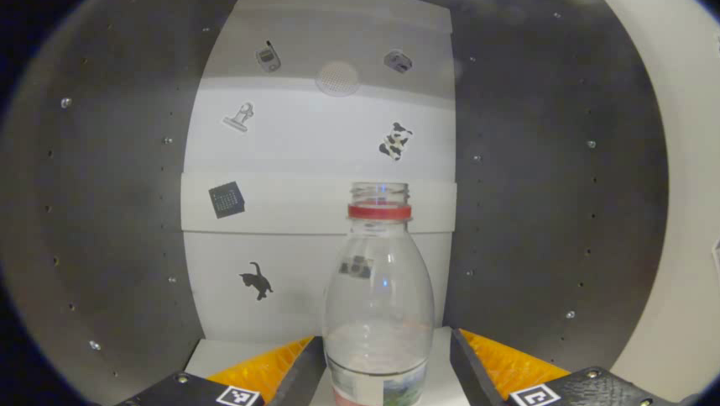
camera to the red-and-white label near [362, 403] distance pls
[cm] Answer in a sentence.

The red-and-white label near [362, 403] sits about 11.9 centimeters away.

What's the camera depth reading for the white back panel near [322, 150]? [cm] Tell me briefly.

Depth: 31.9 centimeters.

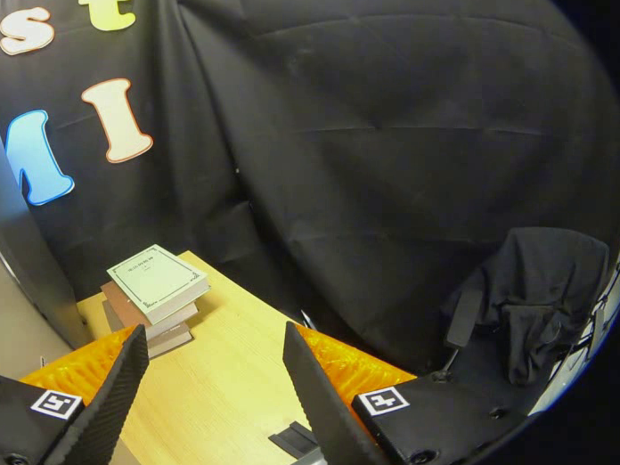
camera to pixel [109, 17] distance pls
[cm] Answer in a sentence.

Pixel [109, 17] sits about 50.6 centimeters away.

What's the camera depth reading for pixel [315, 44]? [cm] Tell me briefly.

Depth: 58.3 centimeters.

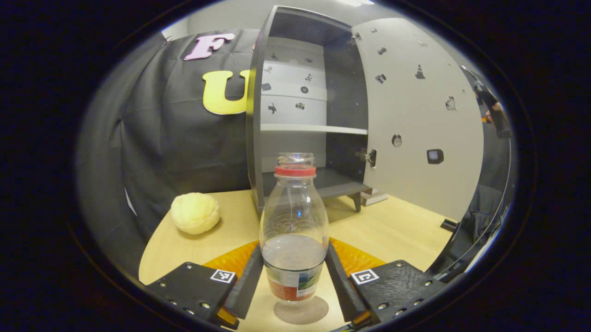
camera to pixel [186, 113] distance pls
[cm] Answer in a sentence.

Pixel [186, 113] sits about 53.2 centimeters away.

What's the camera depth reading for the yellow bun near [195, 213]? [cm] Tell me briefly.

Depth: 31.8 centimeters.

